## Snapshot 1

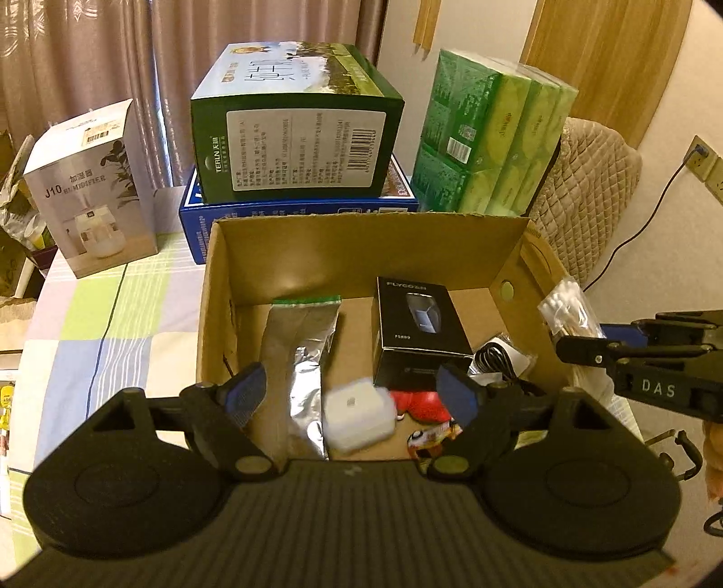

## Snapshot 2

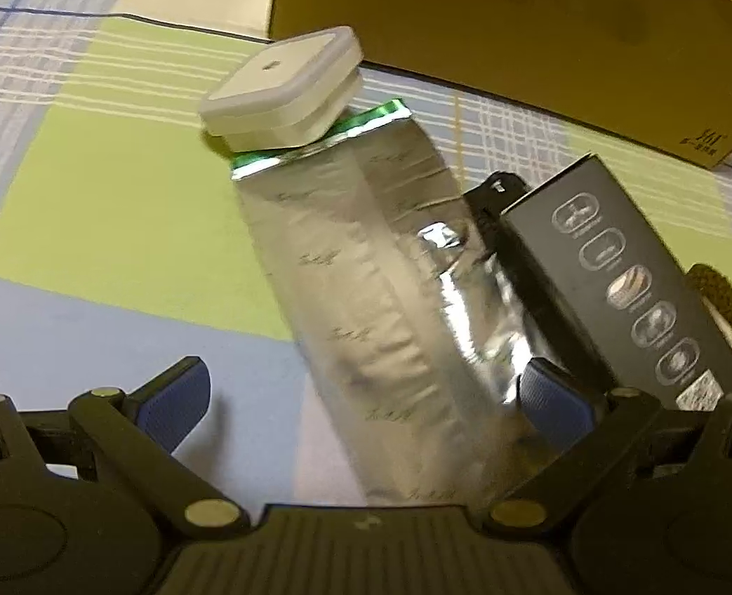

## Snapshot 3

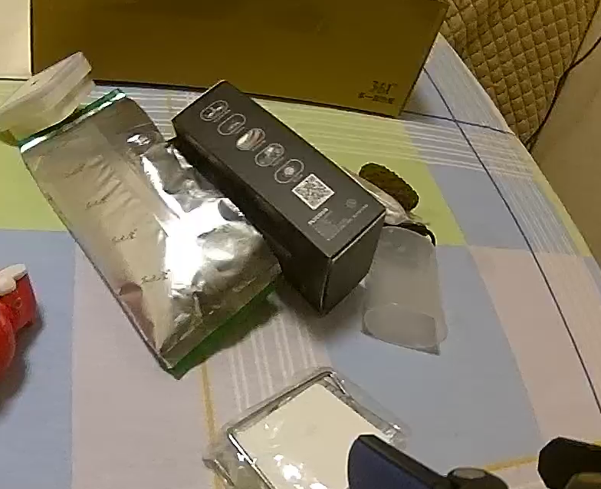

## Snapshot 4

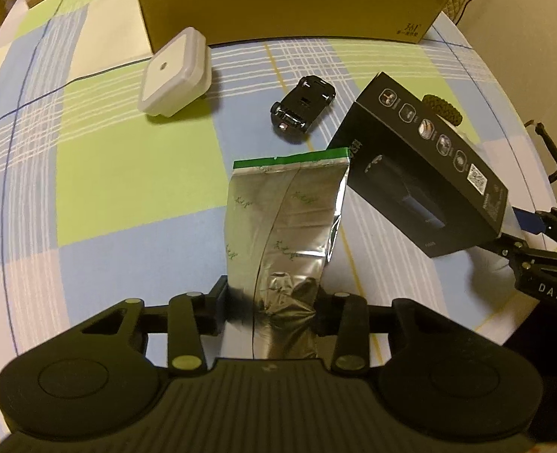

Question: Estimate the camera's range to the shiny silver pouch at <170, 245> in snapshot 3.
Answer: 29.6 cm

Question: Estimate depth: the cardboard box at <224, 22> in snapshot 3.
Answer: 42.1 cm

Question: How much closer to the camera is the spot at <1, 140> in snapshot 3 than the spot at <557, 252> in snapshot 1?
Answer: 37.5 cm

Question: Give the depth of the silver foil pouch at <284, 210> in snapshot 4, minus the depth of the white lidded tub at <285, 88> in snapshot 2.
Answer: -6.8 cm

